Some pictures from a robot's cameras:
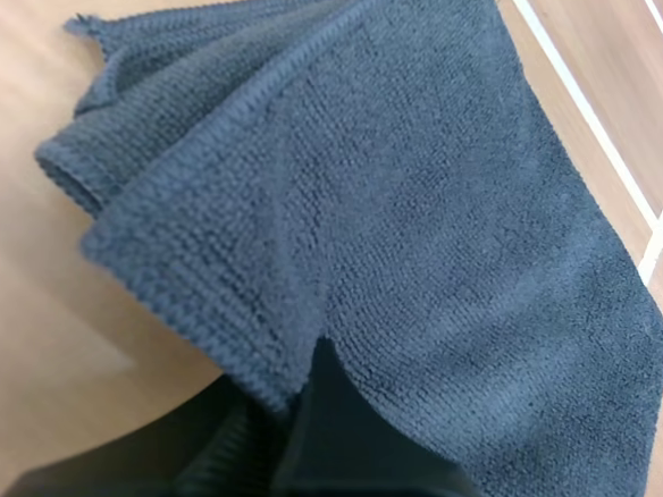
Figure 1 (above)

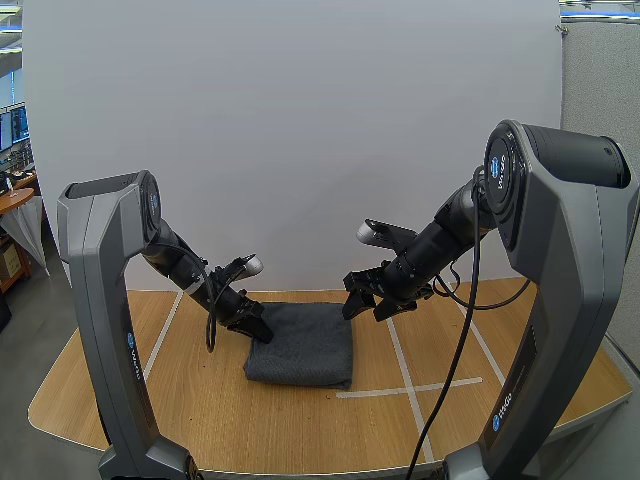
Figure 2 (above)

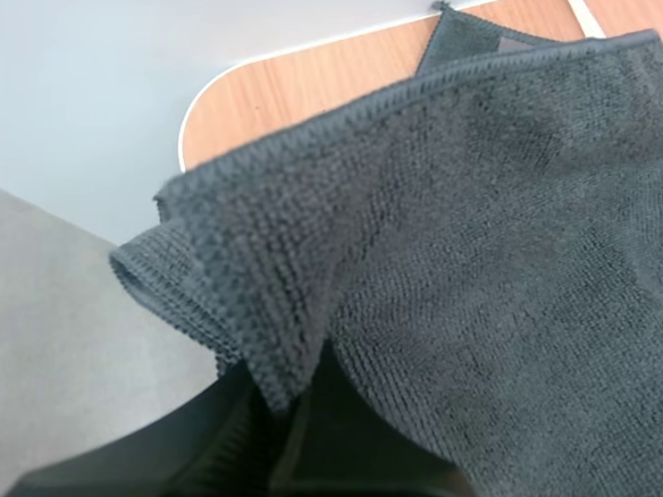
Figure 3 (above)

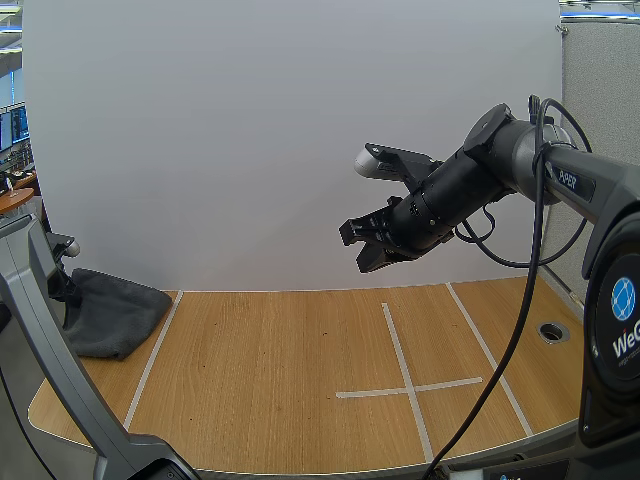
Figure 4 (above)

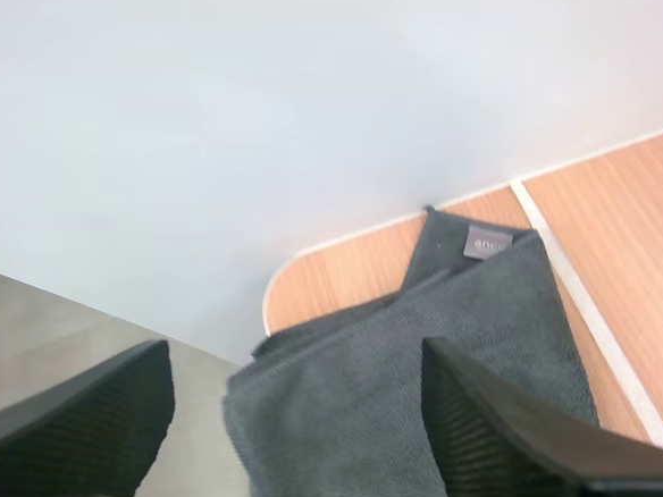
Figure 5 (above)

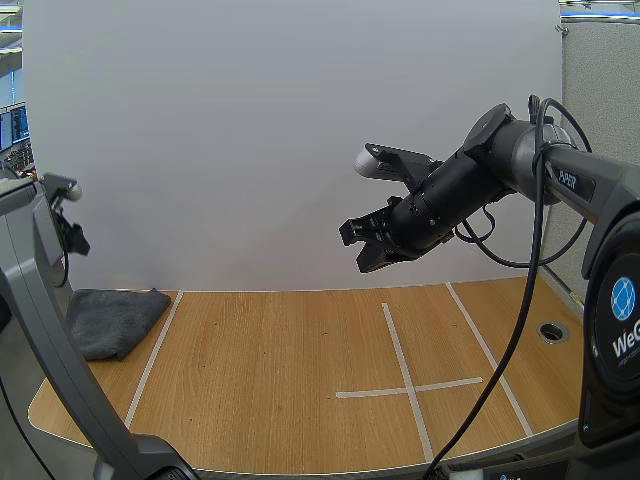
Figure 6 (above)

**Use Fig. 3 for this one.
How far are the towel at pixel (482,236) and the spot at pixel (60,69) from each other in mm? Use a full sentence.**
The distance separating the towel at pixel (482,236) and the spot at pixel (60,69) is roughly 199 mm.

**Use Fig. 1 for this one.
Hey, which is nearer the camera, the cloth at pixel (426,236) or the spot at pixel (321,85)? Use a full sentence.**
Of the cloth at pixel (426,236) and the spot at pixel (321,85), the camera is closer to the spot at pixel (321,85).

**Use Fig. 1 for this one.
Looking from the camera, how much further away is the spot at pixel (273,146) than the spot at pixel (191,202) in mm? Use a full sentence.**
Along the viewing axis, the spot at pixel (273,146) lies beyond the spot at pixel (191,202) by 22 mm.

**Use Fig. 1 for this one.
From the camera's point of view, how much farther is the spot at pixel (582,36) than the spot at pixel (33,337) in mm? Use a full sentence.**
From the camera, the spot at pixel (582,36) is more distant than the spot at pixel (33,337) by 159 mm.

